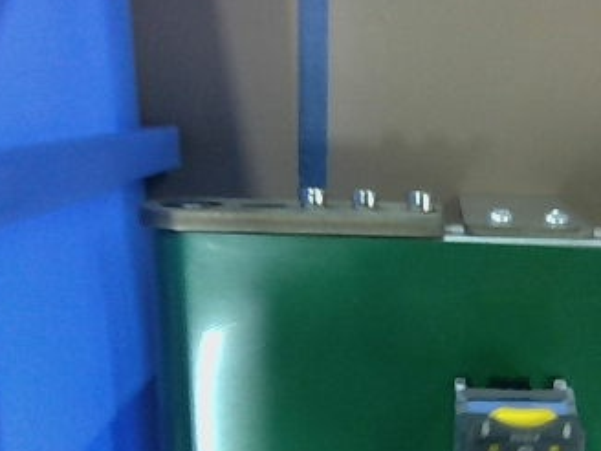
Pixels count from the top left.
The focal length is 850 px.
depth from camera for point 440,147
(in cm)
about 28.2 centimeters
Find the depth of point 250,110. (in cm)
about 29.1 centimeters
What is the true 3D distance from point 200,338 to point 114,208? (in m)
about 0.046 meters
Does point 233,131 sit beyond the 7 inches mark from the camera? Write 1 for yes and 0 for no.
1
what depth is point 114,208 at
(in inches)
about 9.6 inches
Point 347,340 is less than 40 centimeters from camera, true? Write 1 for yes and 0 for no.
1
